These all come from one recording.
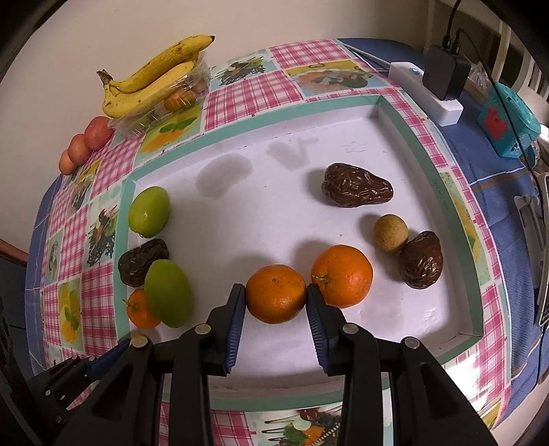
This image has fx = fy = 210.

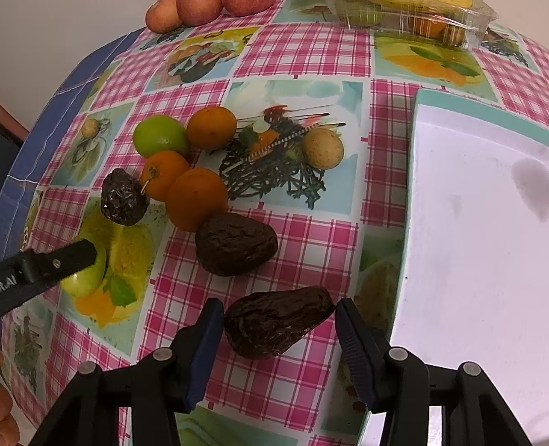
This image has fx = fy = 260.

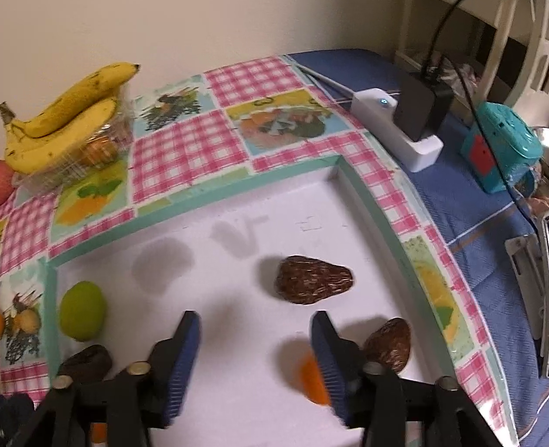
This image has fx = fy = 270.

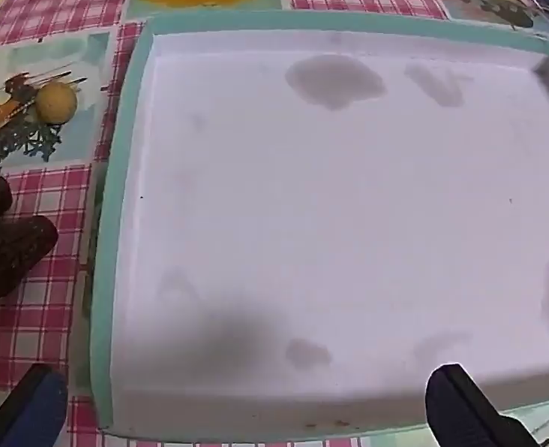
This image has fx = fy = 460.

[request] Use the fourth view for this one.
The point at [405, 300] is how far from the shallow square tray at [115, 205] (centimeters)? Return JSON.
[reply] {"result_cm": 13.5}
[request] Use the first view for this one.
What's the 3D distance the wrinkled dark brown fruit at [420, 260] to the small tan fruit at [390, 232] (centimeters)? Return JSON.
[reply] {"result_cm": 2.8}
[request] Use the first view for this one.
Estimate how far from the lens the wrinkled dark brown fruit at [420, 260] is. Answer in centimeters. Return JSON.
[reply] {"result_cm": 10.6}
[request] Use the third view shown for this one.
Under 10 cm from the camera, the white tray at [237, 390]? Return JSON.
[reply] {"result": false}
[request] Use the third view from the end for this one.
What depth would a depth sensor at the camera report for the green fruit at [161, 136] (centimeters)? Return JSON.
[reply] {"result_cm": 17.3}
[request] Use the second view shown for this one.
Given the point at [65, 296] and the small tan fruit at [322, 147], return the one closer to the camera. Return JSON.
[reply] {"result": "small tan fruit at [322, 147]"}
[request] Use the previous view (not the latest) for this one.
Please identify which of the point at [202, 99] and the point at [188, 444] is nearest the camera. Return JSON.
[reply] {"result": "point at [188, 444]"}
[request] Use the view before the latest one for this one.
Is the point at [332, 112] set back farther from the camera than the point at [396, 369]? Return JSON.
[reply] {"result": true}
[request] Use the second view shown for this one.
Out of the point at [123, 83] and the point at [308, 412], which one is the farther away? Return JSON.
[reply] {"result": "point at [123, 83]"}
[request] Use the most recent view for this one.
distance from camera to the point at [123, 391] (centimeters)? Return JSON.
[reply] {"result_cm": 17.3}
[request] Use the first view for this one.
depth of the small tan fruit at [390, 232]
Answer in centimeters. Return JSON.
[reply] {"result_cm": 12.3}
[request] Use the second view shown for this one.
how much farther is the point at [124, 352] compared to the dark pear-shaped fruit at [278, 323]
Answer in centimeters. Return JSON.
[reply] {"result_cm": 4.1}
